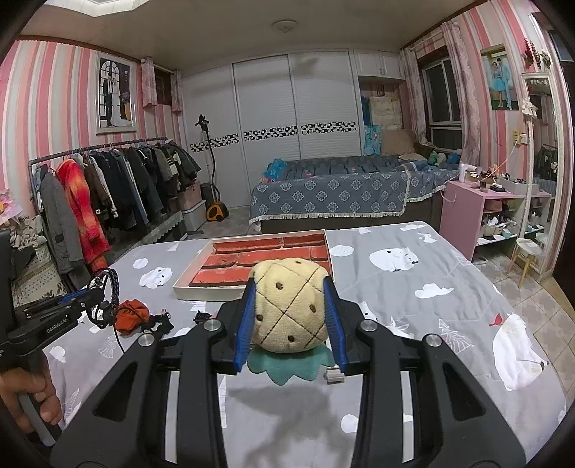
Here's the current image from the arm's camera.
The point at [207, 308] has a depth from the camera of 0.39 m.
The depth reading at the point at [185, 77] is 2.92 m.
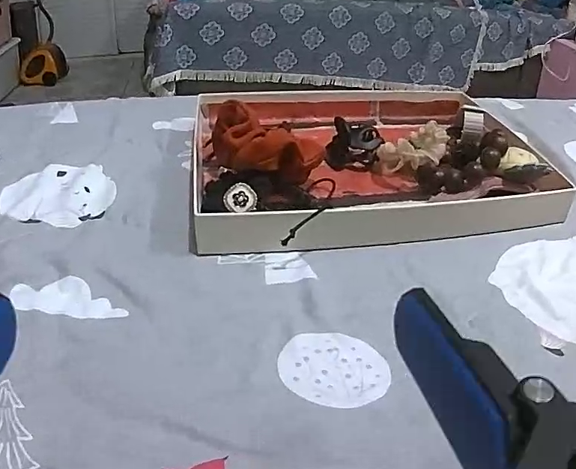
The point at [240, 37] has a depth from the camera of 1.46 m.
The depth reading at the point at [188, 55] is 1.45 m.
